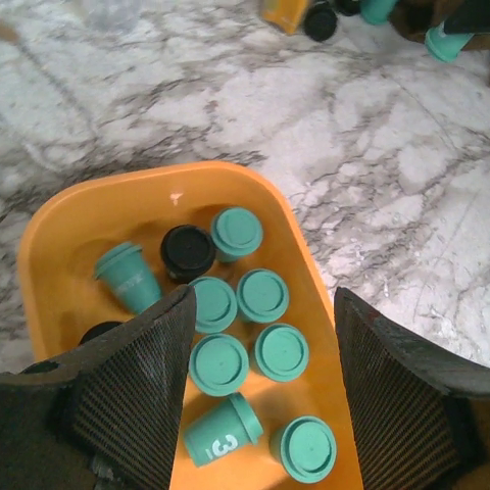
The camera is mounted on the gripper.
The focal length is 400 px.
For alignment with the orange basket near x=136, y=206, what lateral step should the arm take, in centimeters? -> 8.1 centimeters to the left
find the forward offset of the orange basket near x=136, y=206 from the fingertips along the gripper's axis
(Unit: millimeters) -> 108 millimeters
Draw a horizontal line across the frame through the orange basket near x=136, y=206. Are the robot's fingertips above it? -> no
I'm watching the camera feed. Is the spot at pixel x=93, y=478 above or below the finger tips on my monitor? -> below
